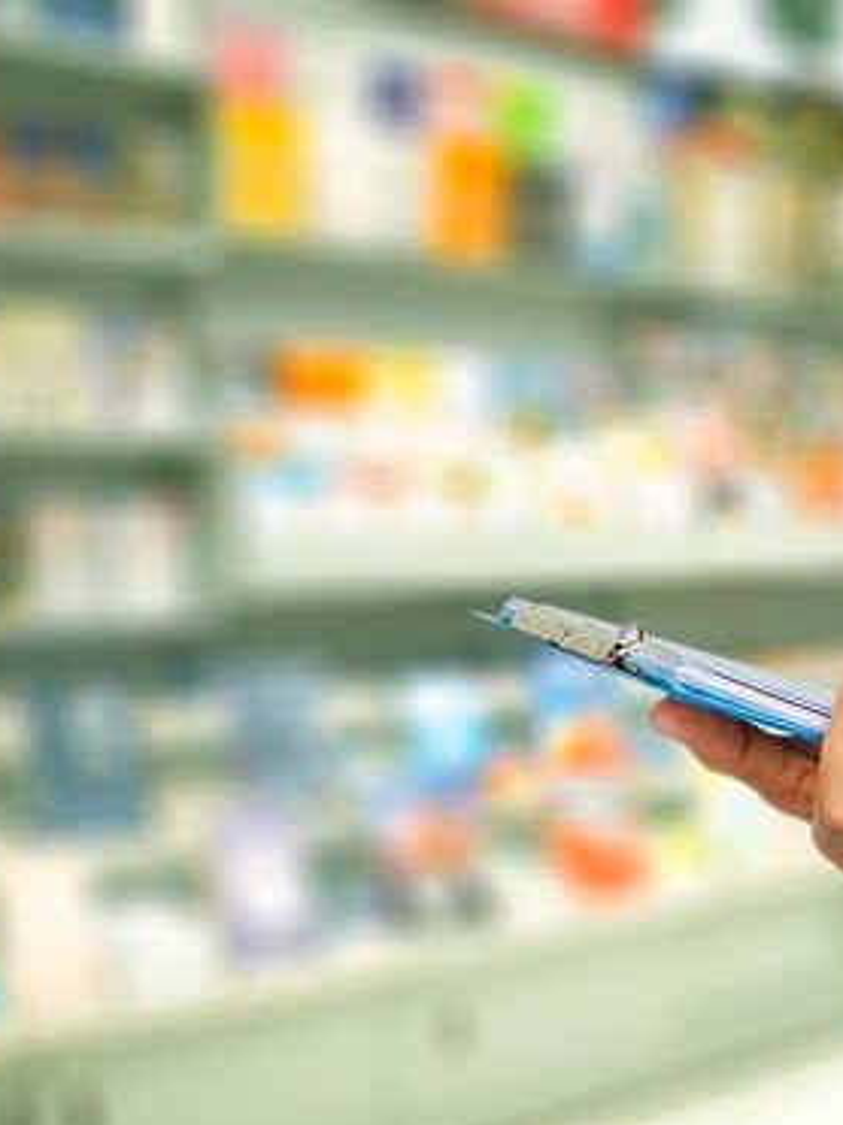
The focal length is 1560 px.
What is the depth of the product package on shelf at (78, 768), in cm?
305.3
